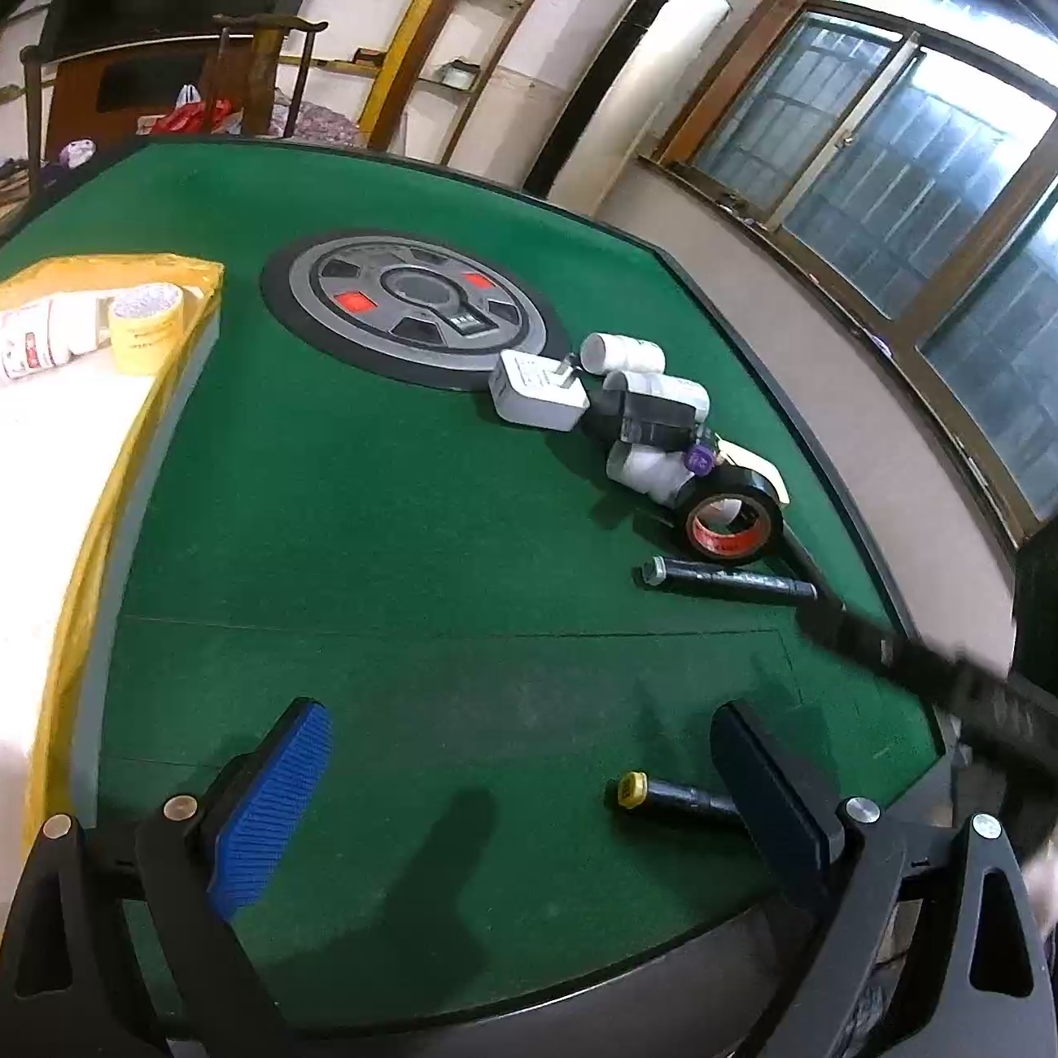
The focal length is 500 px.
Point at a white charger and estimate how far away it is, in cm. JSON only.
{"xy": [539, 393], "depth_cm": 25.3}
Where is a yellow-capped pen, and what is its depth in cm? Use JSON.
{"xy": [671, 796], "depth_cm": 17.1}
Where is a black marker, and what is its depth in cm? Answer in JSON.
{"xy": [728, 580], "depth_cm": 25.2}
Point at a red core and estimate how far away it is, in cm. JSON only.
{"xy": [730, 519], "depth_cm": 26.6}
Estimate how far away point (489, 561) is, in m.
0.211
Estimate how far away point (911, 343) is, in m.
0.878
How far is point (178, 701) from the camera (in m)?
0.127
